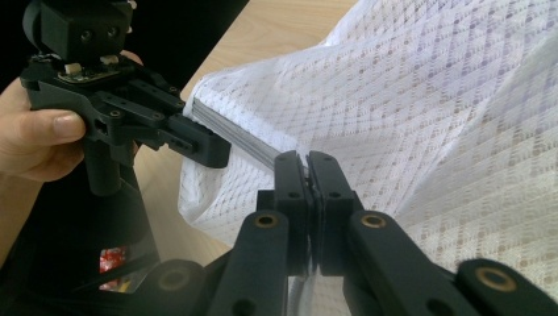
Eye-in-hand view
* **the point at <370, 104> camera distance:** 0.174 metres
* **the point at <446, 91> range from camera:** 0.154 metres
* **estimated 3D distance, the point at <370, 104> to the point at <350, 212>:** 0.115 metres
